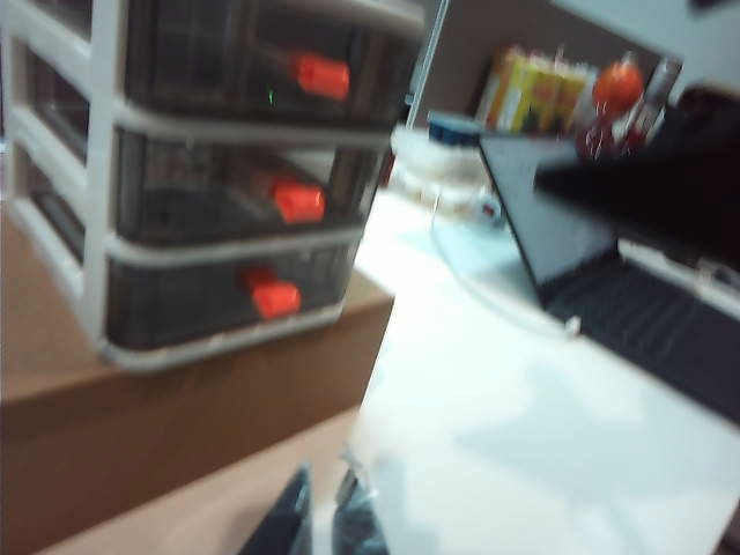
The drawer at (186,193) narrower than 3 inches? (yes/no) yes
The drawer at (186,193) stays where it is. Does the cardboard box at (101,439) need to move up or down in the image to get there? up
If we moved the drawer at (186,193) instead of the camera, which way sideways would it need to go to be horizontally centred in the photo? right
